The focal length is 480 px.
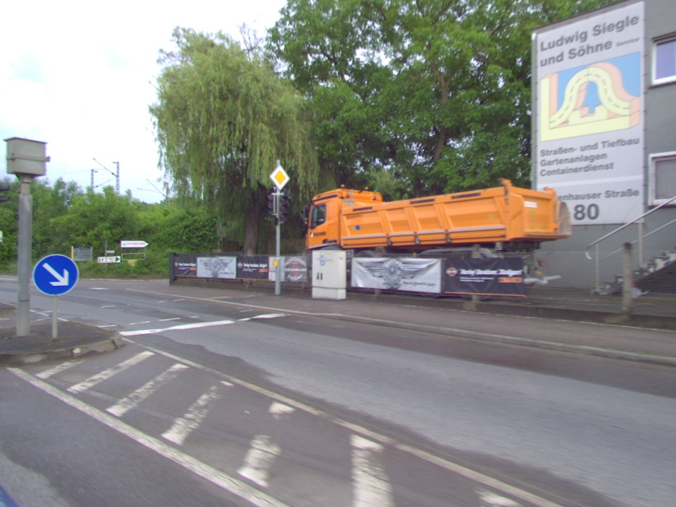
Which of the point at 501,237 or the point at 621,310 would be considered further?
the point at 501,237

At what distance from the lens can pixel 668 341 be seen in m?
7.14

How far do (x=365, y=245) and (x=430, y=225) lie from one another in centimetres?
251

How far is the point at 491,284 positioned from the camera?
1029 centimetres

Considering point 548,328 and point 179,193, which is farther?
point 179,193

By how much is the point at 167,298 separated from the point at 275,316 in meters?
6.68

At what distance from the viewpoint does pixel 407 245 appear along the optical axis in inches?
530

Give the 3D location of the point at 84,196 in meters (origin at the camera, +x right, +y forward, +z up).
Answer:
(-18.80, 36.15, 4.10)

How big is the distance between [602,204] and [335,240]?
26.7 feet

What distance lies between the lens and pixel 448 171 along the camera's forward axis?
65.1 feet

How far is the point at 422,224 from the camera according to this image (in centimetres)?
1297

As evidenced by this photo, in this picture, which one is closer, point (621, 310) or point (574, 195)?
point (621, 310)

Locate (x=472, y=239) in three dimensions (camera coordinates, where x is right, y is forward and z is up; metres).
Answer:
(3.39, 11.84, 0.35)

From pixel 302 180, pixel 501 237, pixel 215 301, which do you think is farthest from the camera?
pixel 302 180

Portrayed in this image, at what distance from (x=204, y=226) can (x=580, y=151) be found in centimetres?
3347

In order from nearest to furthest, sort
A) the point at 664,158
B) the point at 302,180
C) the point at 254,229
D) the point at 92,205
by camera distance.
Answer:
the point at 664,158 → the point at 302,180 → the point at 254,229 → the point at 92,205

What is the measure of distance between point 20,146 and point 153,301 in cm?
884

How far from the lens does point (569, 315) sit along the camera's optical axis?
9.21 m

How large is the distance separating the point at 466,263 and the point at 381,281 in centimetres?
259

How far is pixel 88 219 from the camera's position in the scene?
36.6 m

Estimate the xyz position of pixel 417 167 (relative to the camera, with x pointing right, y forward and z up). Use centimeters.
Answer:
(387, 2303, 409)

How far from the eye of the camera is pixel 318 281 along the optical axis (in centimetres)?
1398

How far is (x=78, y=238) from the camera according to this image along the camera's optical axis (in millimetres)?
38245
